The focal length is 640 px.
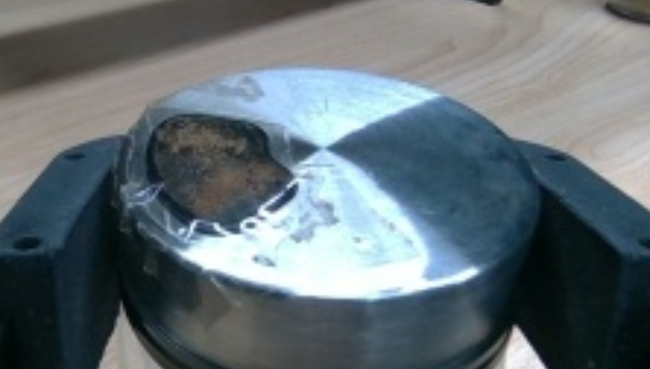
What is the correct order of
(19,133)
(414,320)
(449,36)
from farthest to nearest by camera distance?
(449,36) > (19,133) > (414,320)

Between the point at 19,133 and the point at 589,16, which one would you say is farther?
the point at 589,16

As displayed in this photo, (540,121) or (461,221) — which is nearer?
(461,221)

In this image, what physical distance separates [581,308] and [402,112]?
0.117 ft

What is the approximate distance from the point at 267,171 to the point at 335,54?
0.36 metres

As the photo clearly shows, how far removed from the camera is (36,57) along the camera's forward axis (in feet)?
1.28

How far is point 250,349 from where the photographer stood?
0.232ft

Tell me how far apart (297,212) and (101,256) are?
0.092ft

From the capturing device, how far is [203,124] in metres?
0.09

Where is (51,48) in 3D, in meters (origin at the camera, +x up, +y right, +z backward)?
(0.091, -0.184, -0.405)

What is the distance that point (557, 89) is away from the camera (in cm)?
40.9

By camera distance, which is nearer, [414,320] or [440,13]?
[414,320]

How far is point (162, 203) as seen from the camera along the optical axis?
7.6 centimetres

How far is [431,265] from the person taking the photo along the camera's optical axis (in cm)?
7.3

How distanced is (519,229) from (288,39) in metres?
0.39

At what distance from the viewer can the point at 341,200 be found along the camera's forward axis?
7.9cm

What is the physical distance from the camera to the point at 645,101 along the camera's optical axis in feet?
1.32

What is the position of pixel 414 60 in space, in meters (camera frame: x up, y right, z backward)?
(0.084, 0.058, -0.433)

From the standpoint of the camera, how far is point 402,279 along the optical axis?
0.230ft

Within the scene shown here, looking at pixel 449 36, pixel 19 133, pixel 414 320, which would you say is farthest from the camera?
pixel 449 36

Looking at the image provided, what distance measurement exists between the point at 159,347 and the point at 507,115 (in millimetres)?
324

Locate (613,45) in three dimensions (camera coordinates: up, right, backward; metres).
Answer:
(0.101, 0.206, -0.483)
